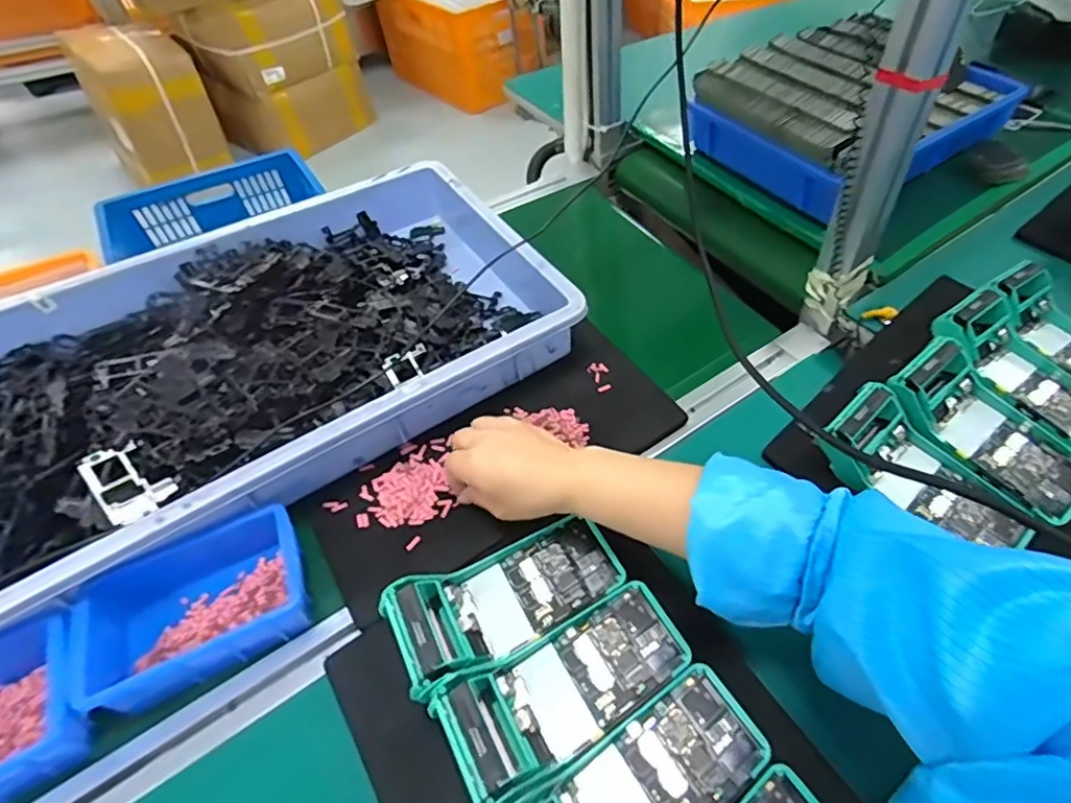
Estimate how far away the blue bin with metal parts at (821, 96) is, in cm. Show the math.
Edge pixels: (689, 113), (1027, 87)
True size: about 50.5 cm
Size in the image = sqrt((1027 - 689)^2 + (113 - 87)^2) = 339 px
Focal length: about 590 px
Depth = focal length * true size / size in the image = 590 * 50.5 / 339 = 87.9 cm
